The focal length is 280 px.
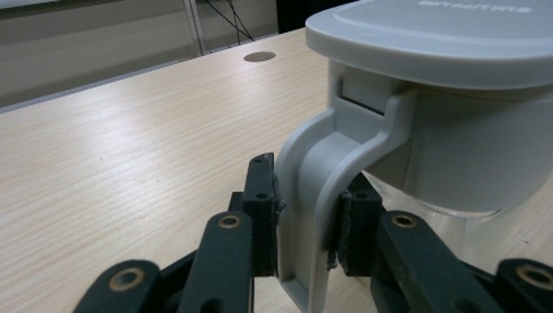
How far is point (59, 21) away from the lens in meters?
1.29

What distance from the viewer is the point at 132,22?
147.8 centimetres

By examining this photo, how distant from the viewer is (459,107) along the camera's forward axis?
6.4cm

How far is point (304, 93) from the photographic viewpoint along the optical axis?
314 mm

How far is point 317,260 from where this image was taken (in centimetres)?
8.3

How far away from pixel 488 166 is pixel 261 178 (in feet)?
0.20

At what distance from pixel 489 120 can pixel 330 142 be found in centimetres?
3.9

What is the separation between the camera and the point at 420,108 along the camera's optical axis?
6.9 cm

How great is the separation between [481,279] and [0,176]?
328 mm

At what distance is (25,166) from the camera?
24.7 cm

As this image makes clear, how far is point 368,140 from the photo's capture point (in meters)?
0.08

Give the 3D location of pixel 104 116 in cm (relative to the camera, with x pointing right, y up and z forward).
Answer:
(-19.2, 4.5, 31.5)

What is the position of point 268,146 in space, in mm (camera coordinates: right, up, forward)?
(-7, 8, 237)

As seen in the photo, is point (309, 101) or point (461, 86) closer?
point (461, 86)

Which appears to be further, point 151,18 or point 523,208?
point 151,18

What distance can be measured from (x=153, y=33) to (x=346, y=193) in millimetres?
1785

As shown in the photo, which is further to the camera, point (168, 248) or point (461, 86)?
point (168, 248)
